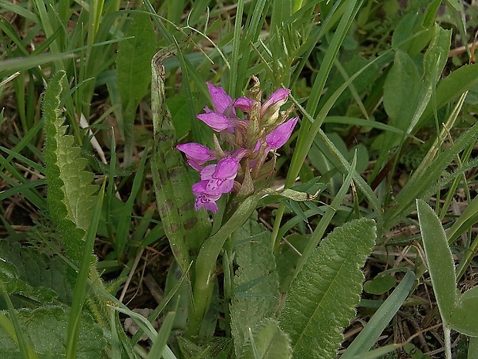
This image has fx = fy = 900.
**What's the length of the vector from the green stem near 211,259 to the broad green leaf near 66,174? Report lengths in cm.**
5.7 cm

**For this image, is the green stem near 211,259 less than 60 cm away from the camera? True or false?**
true

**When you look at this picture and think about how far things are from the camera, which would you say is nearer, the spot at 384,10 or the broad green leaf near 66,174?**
the broad green leaf near 66,174

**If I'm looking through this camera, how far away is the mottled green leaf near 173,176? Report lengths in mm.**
318 mm

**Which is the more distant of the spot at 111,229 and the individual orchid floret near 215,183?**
the spot at 111,229

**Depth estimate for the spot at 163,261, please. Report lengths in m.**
0.375 m

